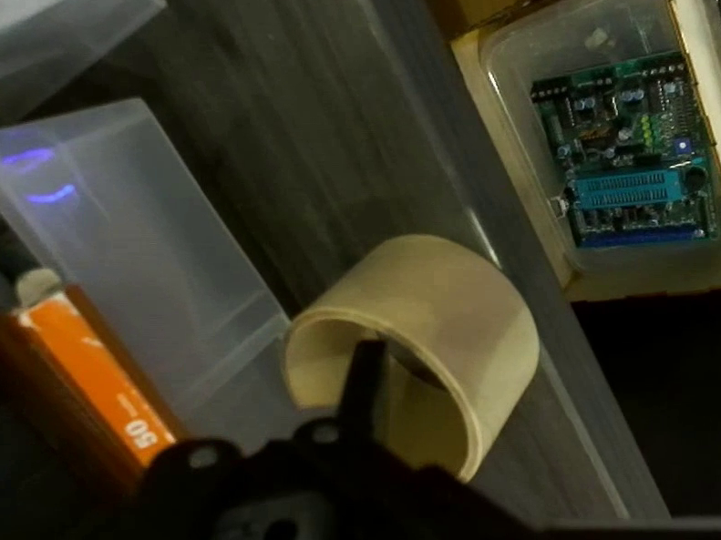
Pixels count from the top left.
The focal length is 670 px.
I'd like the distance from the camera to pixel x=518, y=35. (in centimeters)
43.3
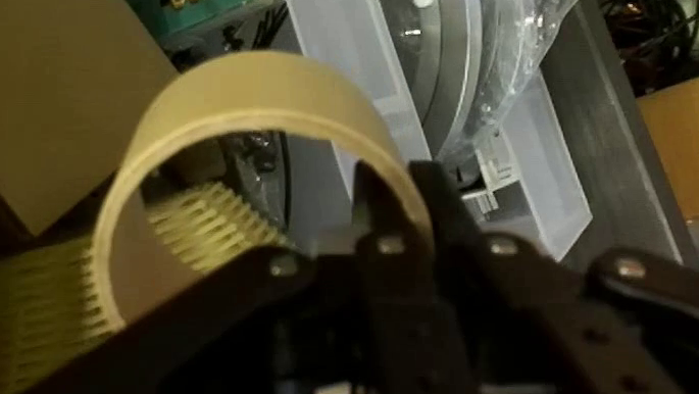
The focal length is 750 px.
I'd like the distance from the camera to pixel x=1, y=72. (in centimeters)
28.4
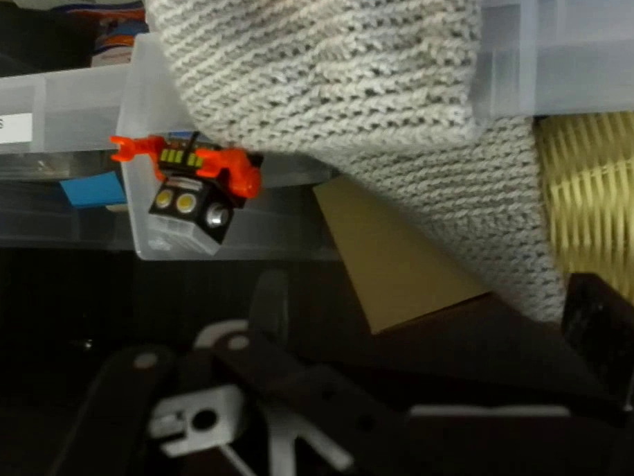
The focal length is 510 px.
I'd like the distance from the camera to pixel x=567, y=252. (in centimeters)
23.6
